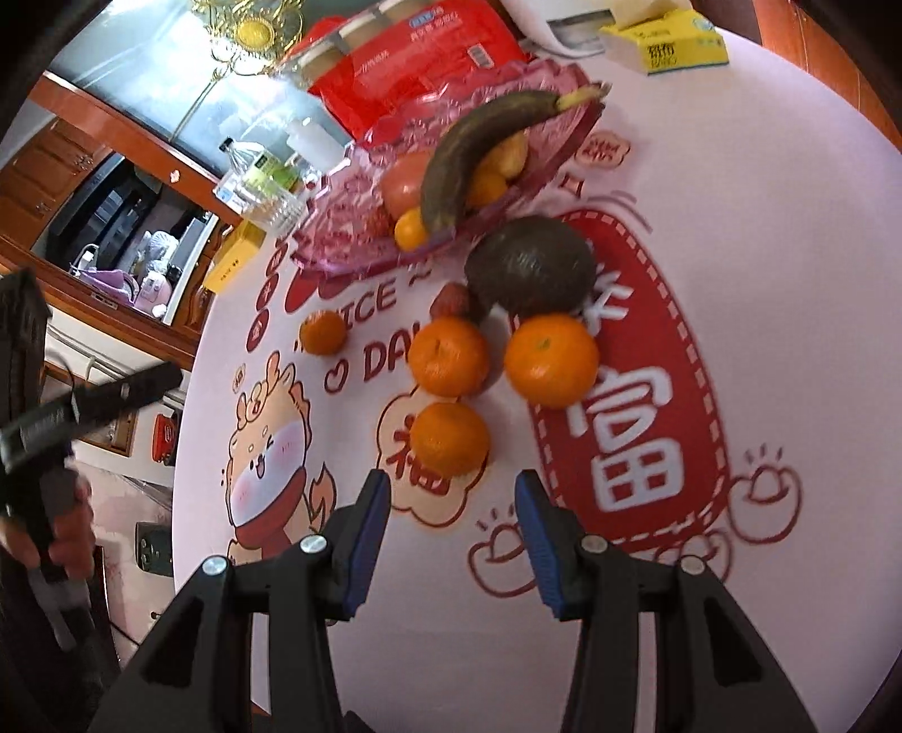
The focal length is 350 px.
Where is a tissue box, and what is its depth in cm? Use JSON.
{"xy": [239, 248], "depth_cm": 52.7}
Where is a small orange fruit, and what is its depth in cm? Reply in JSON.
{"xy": [552, 357], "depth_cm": 14.5}
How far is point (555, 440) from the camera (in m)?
0.167
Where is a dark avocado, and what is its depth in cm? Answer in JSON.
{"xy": [534, 265], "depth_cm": 15.1}
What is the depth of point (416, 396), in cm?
22.2
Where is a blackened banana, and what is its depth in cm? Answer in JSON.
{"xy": [512, 113], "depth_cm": 16.1}
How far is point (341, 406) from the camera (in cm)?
25.8
